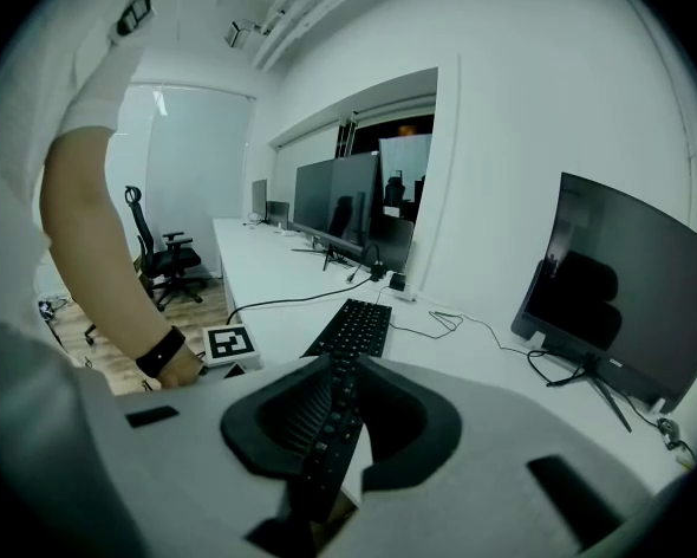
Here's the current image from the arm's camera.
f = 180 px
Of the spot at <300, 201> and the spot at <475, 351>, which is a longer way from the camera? the spot at <300, 201>
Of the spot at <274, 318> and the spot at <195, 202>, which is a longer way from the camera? the spot at <195, 202>
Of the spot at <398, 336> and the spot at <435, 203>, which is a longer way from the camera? the spot at <435, 203>
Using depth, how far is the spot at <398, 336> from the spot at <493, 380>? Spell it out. twenty-four centimetres
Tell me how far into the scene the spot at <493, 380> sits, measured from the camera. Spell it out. thirty-one centimetres
